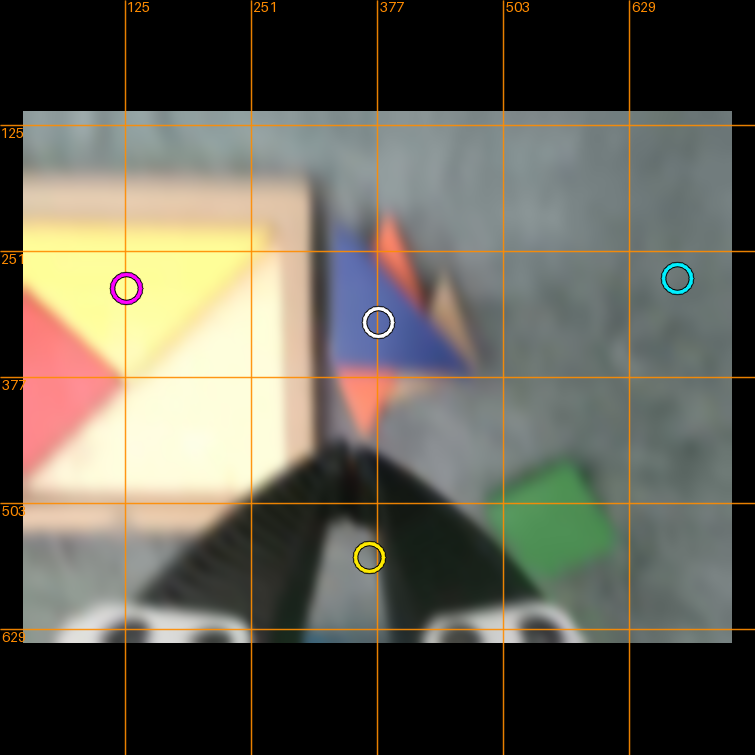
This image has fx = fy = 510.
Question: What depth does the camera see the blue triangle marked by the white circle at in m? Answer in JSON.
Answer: {"value_m": 0.165}

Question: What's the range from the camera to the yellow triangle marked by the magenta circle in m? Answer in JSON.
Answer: {"value_m": 0.167}

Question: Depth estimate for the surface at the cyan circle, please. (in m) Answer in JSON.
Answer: {"value_m": 0.176}

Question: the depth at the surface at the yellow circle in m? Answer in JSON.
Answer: {"value_m": 0.197}

